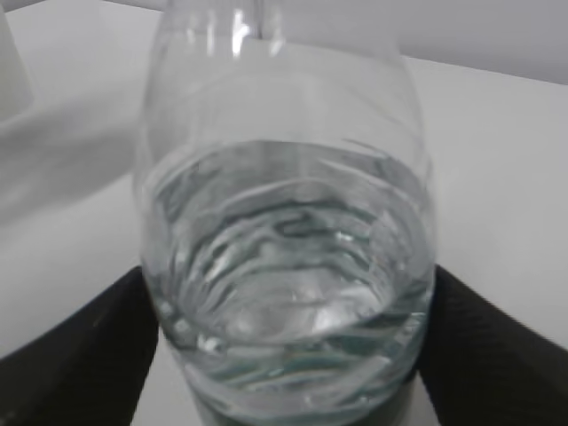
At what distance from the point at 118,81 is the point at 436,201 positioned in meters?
0.341

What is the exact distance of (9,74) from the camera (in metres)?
0.263

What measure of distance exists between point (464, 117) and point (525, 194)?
0.313ft

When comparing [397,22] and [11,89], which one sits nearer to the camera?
[11,89]

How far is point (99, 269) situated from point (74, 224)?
0.049 meters

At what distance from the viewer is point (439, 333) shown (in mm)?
99

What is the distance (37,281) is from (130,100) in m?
0.218

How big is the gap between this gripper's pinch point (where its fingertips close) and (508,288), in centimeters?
13.1

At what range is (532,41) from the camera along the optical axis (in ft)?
1.245

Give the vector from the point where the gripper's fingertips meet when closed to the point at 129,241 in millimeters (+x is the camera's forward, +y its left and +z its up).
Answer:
(131, 89, 0)

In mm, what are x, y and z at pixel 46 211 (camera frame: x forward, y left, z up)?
(283, 154, -10)

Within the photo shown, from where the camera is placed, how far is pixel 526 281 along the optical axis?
20.3cm

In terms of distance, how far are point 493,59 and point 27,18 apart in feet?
2.155

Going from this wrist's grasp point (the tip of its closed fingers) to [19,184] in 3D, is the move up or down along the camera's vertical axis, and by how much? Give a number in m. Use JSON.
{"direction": "up", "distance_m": 0.034}

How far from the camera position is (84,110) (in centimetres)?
39.6

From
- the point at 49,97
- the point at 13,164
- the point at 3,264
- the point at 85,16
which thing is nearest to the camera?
the point at 3,264

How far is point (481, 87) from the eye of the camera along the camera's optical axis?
0.363m

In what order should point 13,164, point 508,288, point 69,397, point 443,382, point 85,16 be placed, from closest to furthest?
point 69,397 < point 443,382 < point 508,288 < point 13,164 < point 85,16

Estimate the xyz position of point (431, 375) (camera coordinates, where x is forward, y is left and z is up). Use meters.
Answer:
(0.105, -0.035, -0.043)

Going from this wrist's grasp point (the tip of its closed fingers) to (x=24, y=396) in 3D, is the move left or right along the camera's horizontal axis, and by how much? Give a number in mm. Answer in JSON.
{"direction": "left", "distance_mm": 37}

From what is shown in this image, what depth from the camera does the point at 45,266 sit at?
9.55 inches

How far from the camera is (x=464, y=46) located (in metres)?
0.418

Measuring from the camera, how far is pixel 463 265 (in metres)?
0.214

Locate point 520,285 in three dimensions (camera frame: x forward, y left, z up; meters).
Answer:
(0.202, -0.108, -0.041)

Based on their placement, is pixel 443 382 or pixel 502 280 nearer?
pixel 443 382

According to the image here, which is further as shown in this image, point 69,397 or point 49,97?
point 49,97

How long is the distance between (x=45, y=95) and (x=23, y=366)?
42.4 centimetres
